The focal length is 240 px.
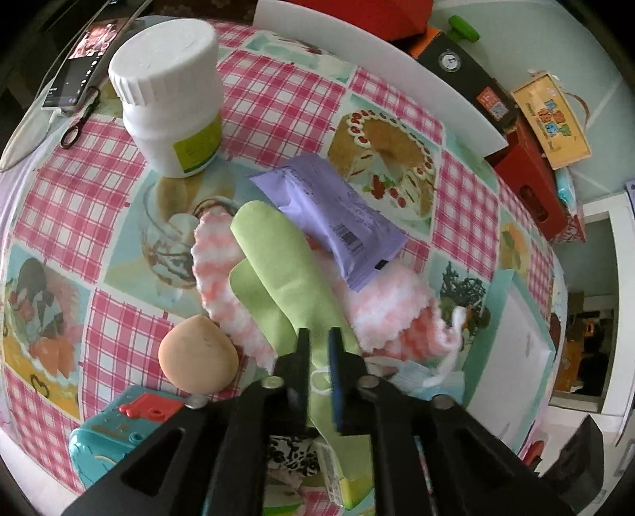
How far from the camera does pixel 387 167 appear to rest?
0.646 feet

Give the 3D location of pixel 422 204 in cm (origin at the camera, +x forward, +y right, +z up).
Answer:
(20.7, 10.0, 6.4)

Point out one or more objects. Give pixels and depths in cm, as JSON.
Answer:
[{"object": "green cloth", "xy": [278, 270], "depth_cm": 12.5}, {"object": "beige egg-shaped toy", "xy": [197, 355], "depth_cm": 12.3}, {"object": "checked tablecloth", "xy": [278, 95], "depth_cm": 16.8}, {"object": "white bottle", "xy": [169, 89], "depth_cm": 6.2}, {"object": "pink-and-white fluffy cloth", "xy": [216, 274], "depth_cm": 13.3}, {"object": "purple packet", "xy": [333, 214], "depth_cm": 13.1}]

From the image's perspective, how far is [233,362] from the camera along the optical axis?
137mm

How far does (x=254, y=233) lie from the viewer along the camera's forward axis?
121 mm

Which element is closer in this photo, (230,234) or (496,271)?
(230,234)

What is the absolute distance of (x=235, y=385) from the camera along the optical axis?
0.14m

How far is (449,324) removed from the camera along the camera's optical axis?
0.675ft

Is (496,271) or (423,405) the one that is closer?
(423,405)

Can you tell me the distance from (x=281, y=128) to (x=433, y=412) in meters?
0.20

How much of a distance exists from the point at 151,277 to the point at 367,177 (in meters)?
0.18

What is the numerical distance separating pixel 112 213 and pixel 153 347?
98 millimetres

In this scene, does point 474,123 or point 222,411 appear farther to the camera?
point 474,123

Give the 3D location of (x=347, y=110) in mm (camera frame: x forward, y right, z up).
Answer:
(188, 28, 150)

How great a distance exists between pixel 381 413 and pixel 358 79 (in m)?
0.28

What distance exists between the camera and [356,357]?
0.318 feet

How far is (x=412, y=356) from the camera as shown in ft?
0.50

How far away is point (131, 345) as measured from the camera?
124mm
